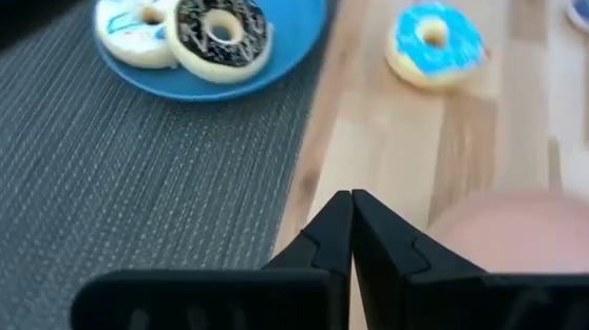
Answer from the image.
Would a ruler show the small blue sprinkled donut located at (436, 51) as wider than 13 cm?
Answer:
no
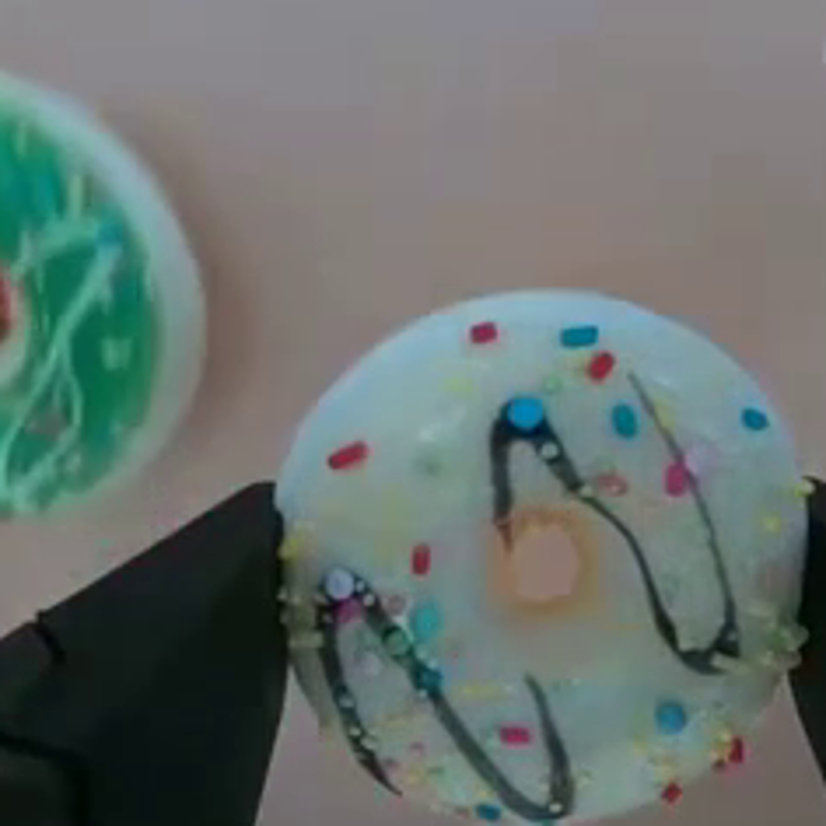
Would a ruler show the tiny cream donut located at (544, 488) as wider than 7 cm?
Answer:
no
